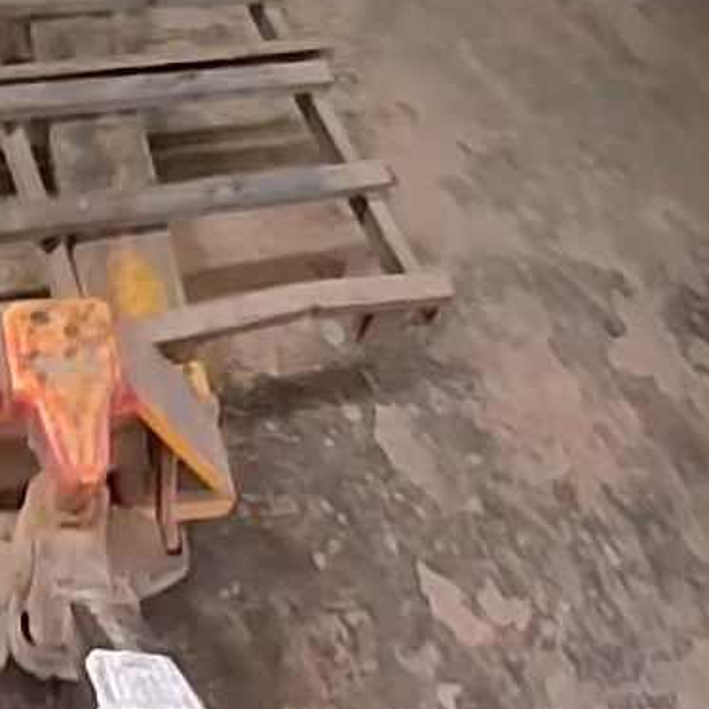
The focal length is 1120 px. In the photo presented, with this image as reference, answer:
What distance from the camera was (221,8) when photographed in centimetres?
203.2

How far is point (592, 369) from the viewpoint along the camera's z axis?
199.7 cm

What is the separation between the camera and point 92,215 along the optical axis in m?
1.620

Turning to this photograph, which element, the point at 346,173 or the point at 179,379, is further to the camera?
the point at 346,173

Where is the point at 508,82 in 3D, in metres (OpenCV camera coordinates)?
(0.324, -0.579, 2.396)

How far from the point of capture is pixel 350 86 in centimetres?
208.6

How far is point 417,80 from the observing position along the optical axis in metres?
2.356

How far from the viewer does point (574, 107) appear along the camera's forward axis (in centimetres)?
239.5

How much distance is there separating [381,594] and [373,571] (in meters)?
0.036

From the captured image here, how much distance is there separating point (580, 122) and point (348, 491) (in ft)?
3.630

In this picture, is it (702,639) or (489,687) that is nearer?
(489,687)

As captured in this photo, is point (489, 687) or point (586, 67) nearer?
point (489, 687)

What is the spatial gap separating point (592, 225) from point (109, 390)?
1.268 m

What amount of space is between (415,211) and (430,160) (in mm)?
133

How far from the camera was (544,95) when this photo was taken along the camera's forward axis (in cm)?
239.4

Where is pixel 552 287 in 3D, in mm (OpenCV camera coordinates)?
(346, -122, 2042)

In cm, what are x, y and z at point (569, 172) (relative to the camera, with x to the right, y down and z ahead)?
(41.1, -35.6, 221.4)

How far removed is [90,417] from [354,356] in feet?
2.544

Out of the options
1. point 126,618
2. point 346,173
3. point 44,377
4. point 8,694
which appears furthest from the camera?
point 346,173

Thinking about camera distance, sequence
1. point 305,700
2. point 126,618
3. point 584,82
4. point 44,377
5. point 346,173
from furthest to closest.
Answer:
point 584,82 → point 346,173 → point 305,700 → point 44,377 → point 126,618

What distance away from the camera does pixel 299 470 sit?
1668mm

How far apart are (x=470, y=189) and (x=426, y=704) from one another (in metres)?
0.984

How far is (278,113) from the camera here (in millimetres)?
2006
